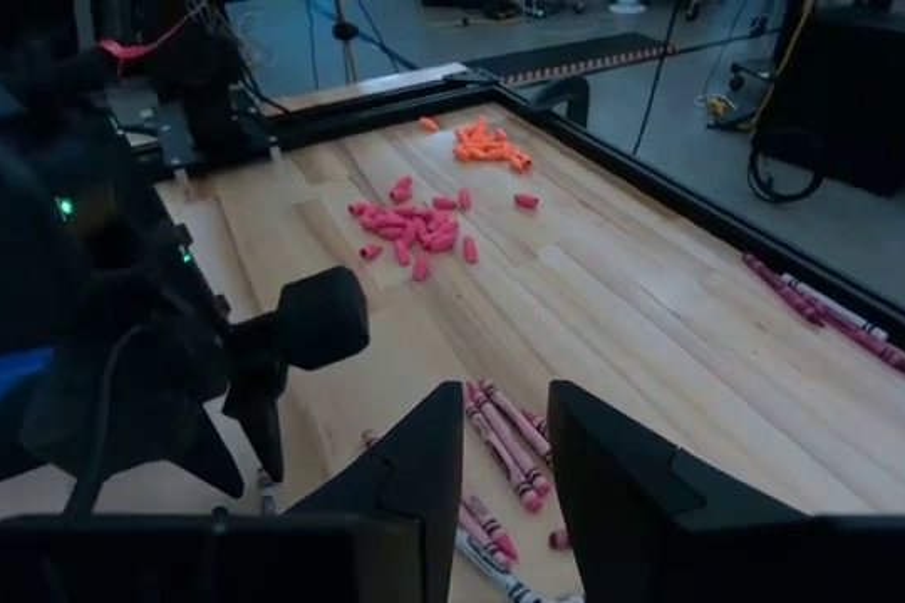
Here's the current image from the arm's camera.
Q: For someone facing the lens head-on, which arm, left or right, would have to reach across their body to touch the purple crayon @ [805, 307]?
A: Right
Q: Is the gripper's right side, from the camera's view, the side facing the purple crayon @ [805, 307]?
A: Yes
